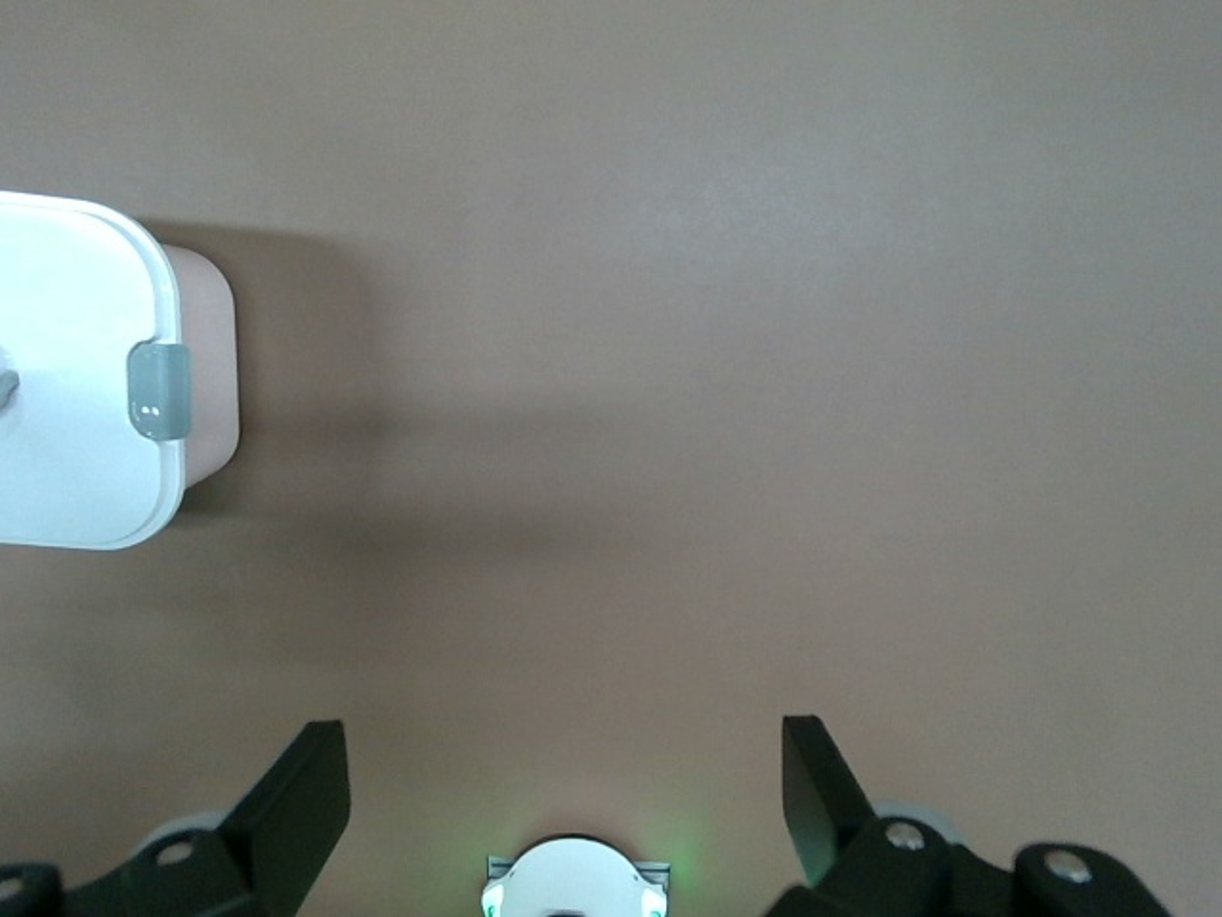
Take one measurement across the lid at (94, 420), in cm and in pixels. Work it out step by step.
Physical size ≈ 23.5 cm
Opposite edges: (94, 205), (94, 547)
Size in the image = 547 - 205 = 342 px
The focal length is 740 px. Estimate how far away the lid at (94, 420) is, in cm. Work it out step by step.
Distance = focal length · physical size / size in the image = 740 · 23.5 / 342 = 50.8 cm
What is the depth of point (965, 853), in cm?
10.6
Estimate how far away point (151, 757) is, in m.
0.74
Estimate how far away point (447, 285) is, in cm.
62.8
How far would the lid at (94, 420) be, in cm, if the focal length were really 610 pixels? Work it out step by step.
Distance = focal length · physical size / size in the image = 610 · 23.5 / 342 = 41.9 cm
